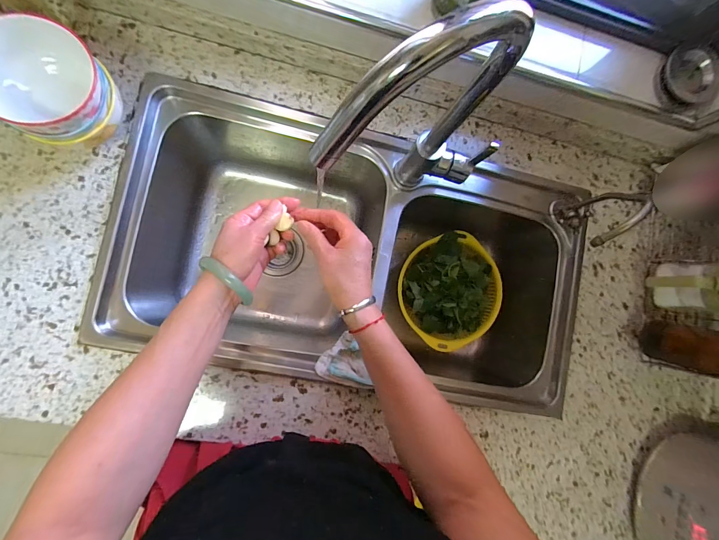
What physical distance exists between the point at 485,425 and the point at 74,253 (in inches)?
26.36

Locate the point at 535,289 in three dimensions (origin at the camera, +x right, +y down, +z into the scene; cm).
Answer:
(33.3, 3.7, 64.9)

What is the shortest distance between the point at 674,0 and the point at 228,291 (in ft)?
2.37

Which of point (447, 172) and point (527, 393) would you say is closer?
point (447, 172)

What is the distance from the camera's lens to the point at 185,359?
0.32m

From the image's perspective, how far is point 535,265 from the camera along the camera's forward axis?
2.150ft

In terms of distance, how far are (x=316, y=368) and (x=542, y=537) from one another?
0.47 m

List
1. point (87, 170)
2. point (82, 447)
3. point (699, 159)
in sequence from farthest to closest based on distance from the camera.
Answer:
1. point (699, 159)
2. point (87, 170)
3. point (82, 447)

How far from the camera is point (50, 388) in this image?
1.525 ft

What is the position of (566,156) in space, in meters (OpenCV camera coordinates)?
(0.366, -0.199, 0.604)

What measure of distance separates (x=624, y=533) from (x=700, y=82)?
0.73 m

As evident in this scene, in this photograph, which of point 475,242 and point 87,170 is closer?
point 87,170

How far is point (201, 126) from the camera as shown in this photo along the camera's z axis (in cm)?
58.3

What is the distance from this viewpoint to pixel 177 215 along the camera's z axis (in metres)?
0.62

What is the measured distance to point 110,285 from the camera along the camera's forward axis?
1.592 feet

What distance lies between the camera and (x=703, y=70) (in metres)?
0.49

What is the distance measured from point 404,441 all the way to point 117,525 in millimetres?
244

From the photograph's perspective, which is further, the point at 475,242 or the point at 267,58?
the point at 475,242

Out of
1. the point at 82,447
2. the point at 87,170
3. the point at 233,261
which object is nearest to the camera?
the point at 82,447

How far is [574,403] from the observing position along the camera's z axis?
58.6 cm

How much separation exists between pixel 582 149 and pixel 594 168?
0.04 metres

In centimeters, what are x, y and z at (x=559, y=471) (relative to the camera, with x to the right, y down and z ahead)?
(33.7, 33.9, 57.6)

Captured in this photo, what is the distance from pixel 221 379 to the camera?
1.639ft
